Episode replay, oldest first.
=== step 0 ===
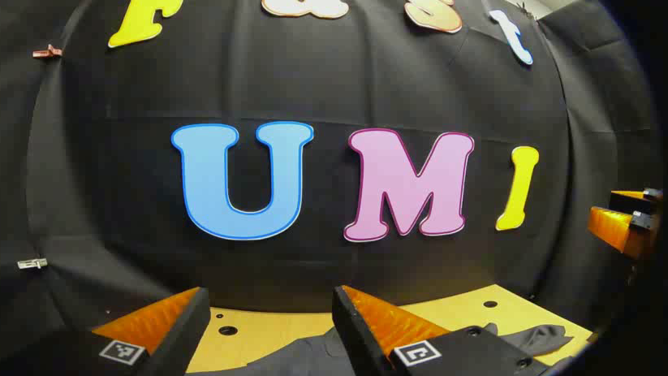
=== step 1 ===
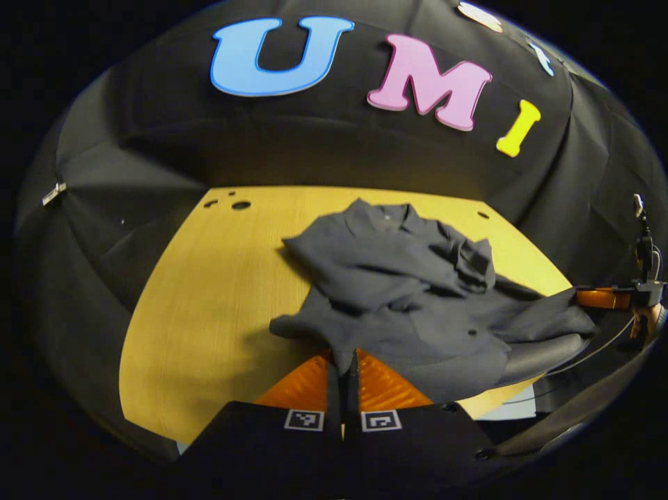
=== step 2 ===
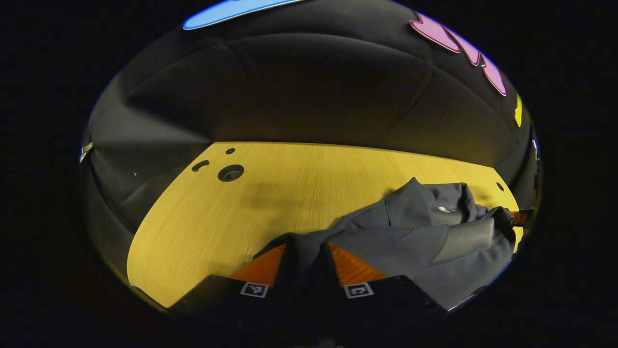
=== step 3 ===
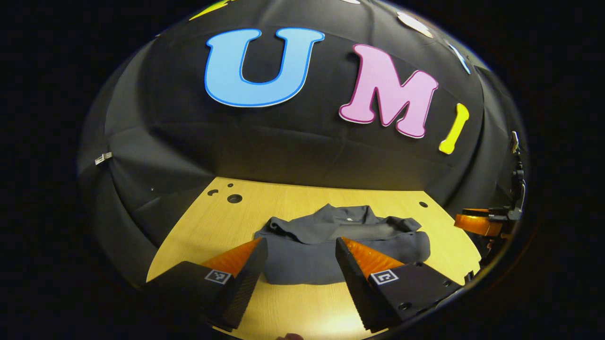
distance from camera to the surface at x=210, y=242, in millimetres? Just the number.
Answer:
303
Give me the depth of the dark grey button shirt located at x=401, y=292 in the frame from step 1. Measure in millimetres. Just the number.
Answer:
307
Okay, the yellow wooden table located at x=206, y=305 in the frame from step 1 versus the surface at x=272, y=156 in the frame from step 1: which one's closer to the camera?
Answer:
yellow wooden table located at x=206, y=305 in the frame from step 1
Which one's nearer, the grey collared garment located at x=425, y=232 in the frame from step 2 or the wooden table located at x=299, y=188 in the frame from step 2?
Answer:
grey collared garment
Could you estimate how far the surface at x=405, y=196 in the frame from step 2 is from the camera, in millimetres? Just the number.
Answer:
200
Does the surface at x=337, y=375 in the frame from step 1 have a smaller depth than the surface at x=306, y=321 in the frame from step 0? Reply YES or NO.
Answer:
YES.
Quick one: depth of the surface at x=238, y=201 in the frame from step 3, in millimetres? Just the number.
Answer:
477
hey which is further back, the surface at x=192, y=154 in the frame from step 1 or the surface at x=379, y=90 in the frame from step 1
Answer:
surface at x=192, y=154 in the frame from step 1
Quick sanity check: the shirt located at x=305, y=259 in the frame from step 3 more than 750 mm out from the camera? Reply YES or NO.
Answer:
NO.
